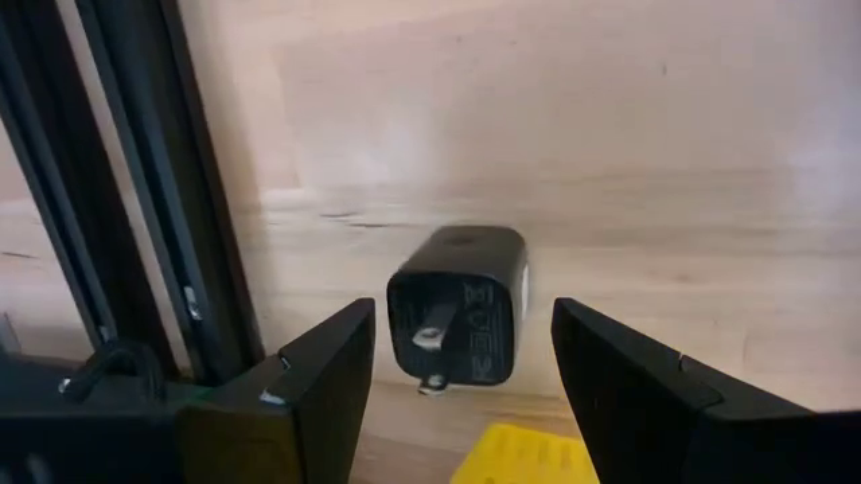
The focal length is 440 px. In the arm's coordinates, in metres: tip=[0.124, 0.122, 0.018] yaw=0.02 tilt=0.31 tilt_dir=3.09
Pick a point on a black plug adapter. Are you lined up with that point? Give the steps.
Black plug adapter: pixel (455, 291)
Spot straight below the gripper: (473, 321)
Error right in the image ≈ -0.005 m
Error up in the image ≈ 0.008 m
Image right, in the arm's axes = (cos(yaw), sin(yaw)) = (cos(0.02), sin(0.02)) = (1.000, 0.020)
Image up, in the arm's axes = (-sin(yaw), cos(yaw)) = (-0.020, 1.000)
Move = error right * image right + error up * image up = -0.005 * (1.000, 0.020) + 0.008 * (-0.020, 1.000) = (-0.005, 0.008) m
Target = tip + move = (0.124, 0.122) + (-0.005, 0.008) = (0.119, 0.130) m
Length of the move = sqrt((-0.005)^2 + 0.008^2) = 0.009 m
Lined up (within 0.02 m)? 0.009 < 0.02, so yes
